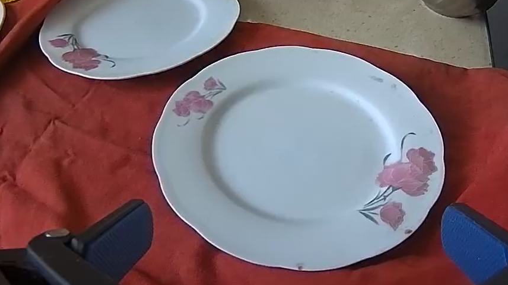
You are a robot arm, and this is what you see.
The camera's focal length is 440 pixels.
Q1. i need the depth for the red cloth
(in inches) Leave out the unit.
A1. 10.2

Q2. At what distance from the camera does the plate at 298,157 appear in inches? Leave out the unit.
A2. 10.5

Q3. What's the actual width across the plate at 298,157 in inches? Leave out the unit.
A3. 6.9

